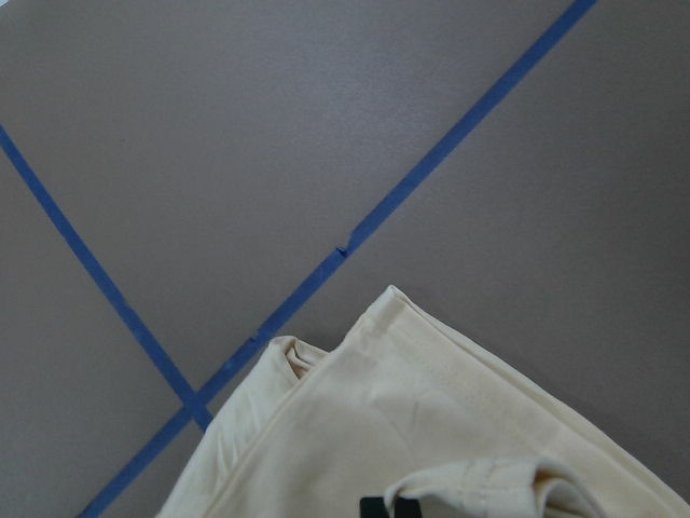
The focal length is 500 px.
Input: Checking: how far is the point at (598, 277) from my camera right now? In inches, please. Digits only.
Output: 10.2
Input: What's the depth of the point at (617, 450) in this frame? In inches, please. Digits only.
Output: 9.0
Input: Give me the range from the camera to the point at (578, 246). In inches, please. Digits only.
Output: 10.4
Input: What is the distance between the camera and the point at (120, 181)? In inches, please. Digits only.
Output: 14.5
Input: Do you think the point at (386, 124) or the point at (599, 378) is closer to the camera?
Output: point at (599, 378)
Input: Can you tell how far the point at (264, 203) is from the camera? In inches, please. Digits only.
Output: 12.9
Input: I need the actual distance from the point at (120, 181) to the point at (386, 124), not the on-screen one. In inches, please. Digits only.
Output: 7.9
